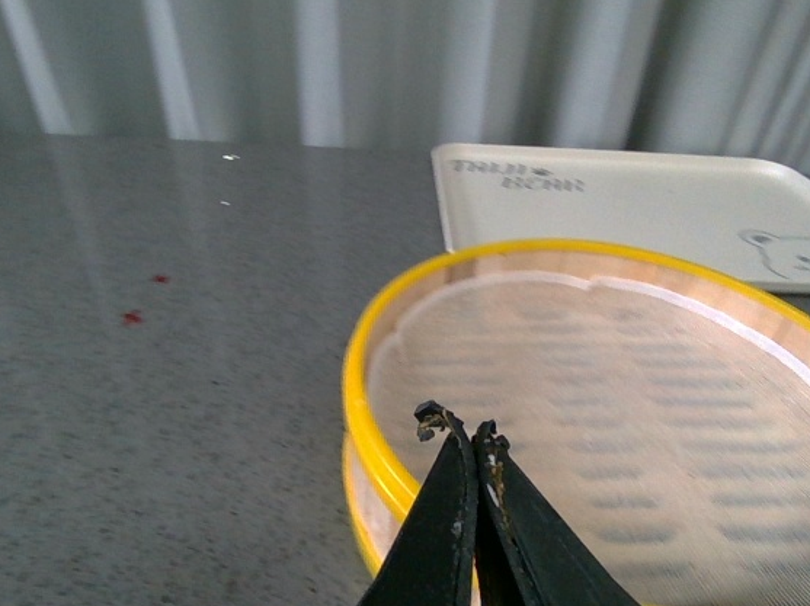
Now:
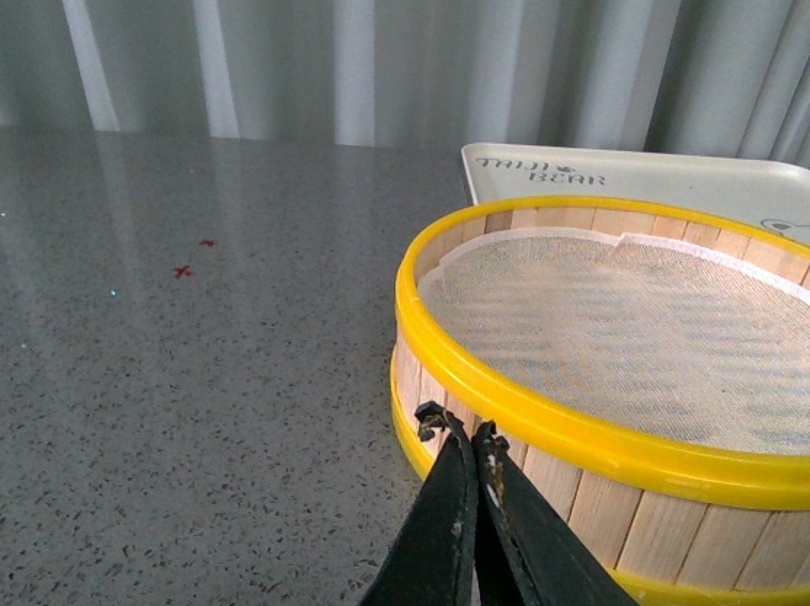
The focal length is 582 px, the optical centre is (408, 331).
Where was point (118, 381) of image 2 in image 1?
[56, 464]
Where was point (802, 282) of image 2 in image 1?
[777, 339]
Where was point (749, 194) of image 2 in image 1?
[730, 197]
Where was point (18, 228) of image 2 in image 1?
out of view
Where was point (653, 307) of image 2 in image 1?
[623, 364]
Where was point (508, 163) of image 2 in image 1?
[481, 166]
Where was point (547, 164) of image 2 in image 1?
[522, 167]
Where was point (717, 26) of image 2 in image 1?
[700, 19]
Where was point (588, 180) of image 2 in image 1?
[565, 186]
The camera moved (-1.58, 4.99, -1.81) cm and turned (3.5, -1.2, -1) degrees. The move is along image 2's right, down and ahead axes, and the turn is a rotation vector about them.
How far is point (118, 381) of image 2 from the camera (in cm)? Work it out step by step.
Match in image 1: (56, 464)
Lens distortion: small
Corrected for the turn = (56, 464) rotated by (-3.5, 1.2, 1) degrees = (65, 494)
Shift in y = 494 - 381 = 113 px
Pixels from centre = 494 - 331 = 163 px
Depth = (focal length * move down - pixels from centre * move ahead) / shift = (582 * 4.99 - 163 * (-1.81)) / 113 = (2904.18 - (-295.03)) / 113 = 3199.21 / 113 = 28.3 cm
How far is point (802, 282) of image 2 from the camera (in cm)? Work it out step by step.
Match in image 1: (777, 339)
Lens distortion: small
Corrected for the turn = (777, 339) rotated by (-3.5, 1.2, 1) degrees = (795, 382)
Shift in y = 382 - 282 = 100 px
Pixels from centre = 382 - 331 = 51 px
Depth = (focal length * move down - pixels from centre * move ahead) / shift = (582 * 4.99 - 51 * (-1.81)) / 100 = (2904.18 - (-92.31)) / 100 = 2996.49 / 100 = 30.0 cm
